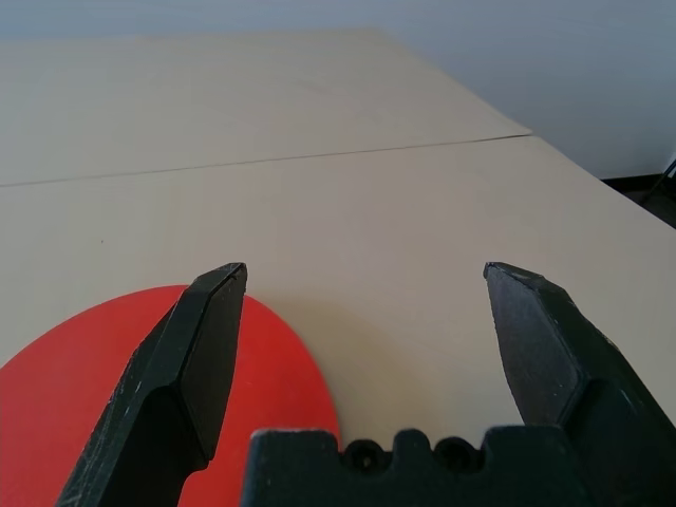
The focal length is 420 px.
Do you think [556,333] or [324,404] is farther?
[324,404]

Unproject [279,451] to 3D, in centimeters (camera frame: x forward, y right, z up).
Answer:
(6.0, -0.8, -2.9)

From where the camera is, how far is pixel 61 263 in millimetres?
265

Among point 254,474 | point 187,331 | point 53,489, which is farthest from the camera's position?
point 53,489

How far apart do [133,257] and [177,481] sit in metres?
0.217

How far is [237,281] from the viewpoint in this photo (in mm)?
114

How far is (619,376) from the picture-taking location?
74mm

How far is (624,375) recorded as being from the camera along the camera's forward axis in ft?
0.245

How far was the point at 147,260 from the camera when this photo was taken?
0.263 m

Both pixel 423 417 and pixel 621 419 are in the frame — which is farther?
pixel 423 417

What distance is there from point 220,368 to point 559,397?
0.073 meters

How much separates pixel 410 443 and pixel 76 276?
25.6 centimetres

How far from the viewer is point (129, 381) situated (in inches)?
2.90

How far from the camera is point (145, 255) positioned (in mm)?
269

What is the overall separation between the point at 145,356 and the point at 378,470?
1.88 inches

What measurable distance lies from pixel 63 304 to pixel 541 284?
9.62 inches

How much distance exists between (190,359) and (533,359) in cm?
7.5

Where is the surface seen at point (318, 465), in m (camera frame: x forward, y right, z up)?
(0.059, -0.002, -0.030)

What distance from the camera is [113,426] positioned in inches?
2.59

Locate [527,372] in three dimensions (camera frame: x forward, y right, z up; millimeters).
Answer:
(97, 46, -28)

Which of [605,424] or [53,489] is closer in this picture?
[605,424]

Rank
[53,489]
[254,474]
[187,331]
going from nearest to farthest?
[254,474]
[187,331]
[53,489]

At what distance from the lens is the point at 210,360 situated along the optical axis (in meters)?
0.090
